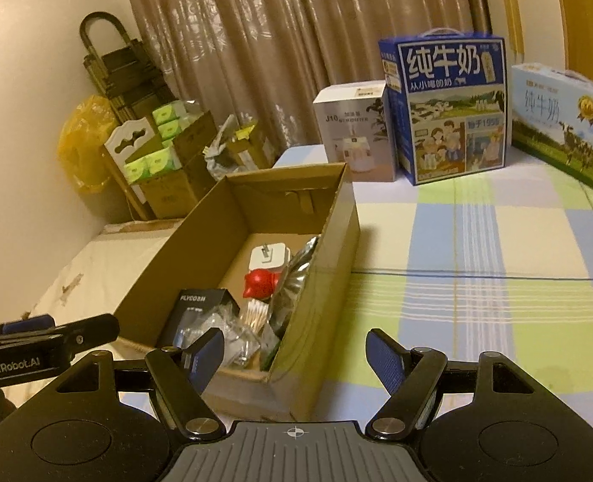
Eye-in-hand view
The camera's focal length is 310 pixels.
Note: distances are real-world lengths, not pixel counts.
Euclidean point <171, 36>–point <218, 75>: 1.4 feet
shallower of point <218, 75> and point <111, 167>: point <111, 167>
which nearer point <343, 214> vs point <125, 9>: point <343, 214>
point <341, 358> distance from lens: 1.2 feet
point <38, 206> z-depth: 3.9 feet
